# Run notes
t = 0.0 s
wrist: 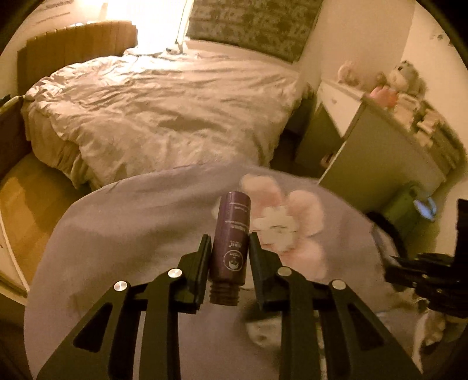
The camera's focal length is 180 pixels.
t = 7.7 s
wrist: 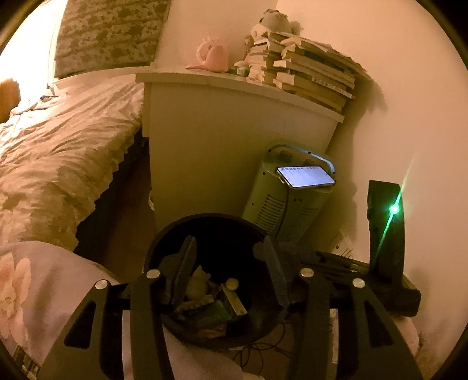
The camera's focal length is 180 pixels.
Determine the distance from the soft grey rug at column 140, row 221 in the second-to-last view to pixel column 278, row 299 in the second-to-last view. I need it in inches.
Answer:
About 6 in apart.
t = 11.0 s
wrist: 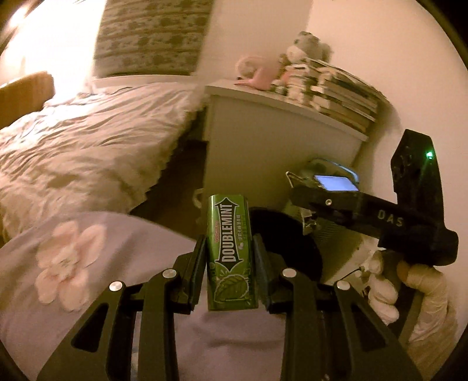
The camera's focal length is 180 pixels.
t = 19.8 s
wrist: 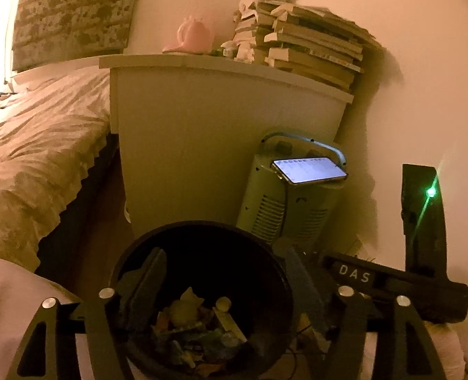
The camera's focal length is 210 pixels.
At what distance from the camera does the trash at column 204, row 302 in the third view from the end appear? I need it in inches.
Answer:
16 in from the camera.
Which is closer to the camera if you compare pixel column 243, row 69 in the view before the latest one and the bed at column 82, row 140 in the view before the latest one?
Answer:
The closer one is the bed at column 82, row 140 in the view before the latest one.
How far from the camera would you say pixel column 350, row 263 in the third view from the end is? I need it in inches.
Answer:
That's 6 in.
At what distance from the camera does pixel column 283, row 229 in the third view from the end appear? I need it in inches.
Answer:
Looks like 19 in.
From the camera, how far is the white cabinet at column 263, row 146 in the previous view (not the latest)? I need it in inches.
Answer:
About 22 in from the camera.
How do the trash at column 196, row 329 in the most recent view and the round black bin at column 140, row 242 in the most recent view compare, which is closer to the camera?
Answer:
The round black bin, I think.
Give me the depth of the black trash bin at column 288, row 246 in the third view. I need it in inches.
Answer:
Depth: 20 in.
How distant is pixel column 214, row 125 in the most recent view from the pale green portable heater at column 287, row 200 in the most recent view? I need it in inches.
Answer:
About 9 in.
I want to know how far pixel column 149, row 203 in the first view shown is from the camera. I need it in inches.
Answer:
About 7 in.
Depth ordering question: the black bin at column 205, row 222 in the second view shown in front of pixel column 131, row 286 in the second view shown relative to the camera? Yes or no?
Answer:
no
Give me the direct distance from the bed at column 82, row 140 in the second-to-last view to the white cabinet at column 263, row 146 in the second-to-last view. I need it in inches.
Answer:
My estimate is 34 in.
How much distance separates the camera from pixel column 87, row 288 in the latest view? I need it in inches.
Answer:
Pixel column 87, row 288 in the latest view sits about 23 in away.
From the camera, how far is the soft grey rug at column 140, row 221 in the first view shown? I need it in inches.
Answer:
I'd estimate 7 in.
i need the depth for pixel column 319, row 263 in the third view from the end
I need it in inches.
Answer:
The depth is 5 in.
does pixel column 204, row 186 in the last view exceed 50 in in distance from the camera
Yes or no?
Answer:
no
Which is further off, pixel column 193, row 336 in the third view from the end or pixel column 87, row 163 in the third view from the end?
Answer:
It would be pixel column 87, row 163 in the third view from the end.
